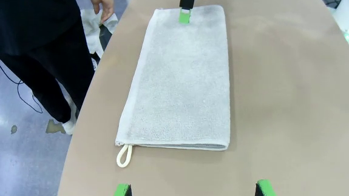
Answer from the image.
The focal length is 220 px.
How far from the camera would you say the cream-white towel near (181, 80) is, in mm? around 390 millimeters
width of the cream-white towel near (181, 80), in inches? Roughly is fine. around 7 inches
